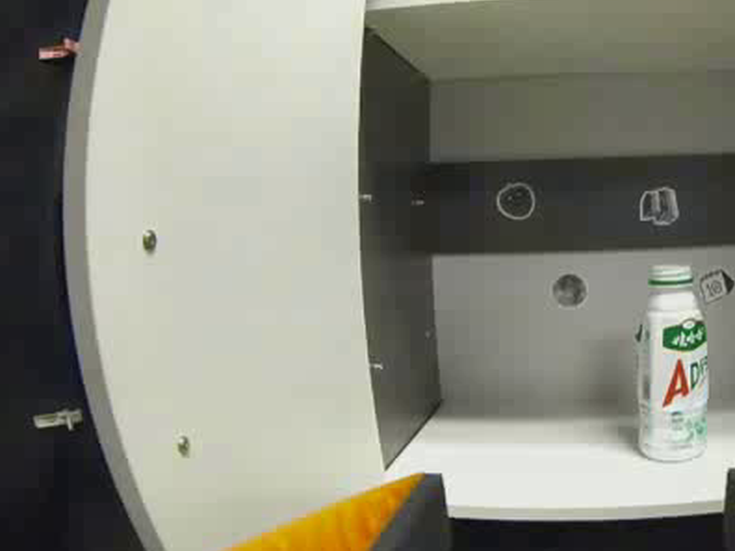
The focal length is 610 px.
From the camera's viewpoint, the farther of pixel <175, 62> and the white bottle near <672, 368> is the white bottle near <672, 368>.
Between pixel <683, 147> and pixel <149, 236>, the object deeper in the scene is pixel <683, 147>.
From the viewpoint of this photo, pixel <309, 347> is 374 millimeters away.
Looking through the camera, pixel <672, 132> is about 603 millimeters away.
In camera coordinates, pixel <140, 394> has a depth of 235 millimeters.
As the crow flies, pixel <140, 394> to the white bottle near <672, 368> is 418 millimeters.
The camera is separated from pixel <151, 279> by 245 millimeters.
